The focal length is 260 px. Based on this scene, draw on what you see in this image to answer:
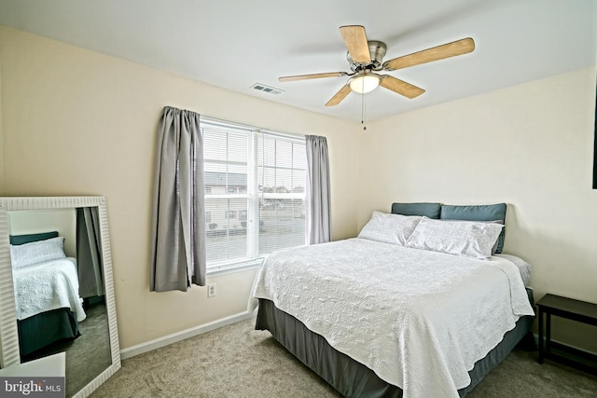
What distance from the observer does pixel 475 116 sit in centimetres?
284

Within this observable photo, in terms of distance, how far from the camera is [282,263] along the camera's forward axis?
2246mm

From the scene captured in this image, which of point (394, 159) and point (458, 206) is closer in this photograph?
point (458, 206)

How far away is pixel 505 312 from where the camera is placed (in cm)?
187

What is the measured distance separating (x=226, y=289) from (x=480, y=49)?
3.06 metres

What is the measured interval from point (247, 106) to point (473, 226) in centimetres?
258

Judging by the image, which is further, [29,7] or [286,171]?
[286,171]

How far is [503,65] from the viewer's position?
2.17 metres

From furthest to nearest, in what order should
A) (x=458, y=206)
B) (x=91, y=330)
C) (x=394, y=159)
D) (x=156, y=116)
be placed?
(x=394, y=159) → (x=458, y=206) → (x=156, y=116) → (x=91, y=330)

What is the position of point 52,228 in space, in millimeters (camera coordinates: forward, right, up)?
(1798, -1671, -203)

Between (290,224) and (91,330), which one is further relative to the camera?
(290,224)

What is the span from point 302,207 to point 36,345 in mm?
2634

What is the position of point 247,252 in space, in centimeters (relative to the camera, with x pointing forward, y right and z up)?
(303, -58, -61)

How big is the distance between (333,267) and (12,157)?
2334 mm

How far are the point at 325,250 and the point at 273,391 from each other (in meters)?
1.20

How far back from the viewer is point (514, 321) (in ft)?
6.43

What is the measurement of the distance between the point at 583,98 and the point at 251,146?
3.04m

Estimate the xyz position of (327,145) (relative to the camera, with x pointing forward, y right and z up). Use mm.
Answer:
(3664, 407, 737)

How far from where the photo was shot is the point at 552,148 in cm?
238

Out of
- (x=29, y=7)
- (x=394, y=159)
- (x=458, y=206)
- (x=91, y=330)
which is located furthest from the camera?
(x=394, y=159)

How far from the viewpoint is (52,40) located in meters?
1.88

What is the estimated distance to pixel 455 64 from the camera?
2.17 metres

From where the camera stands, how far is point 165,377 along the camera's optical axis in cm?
196
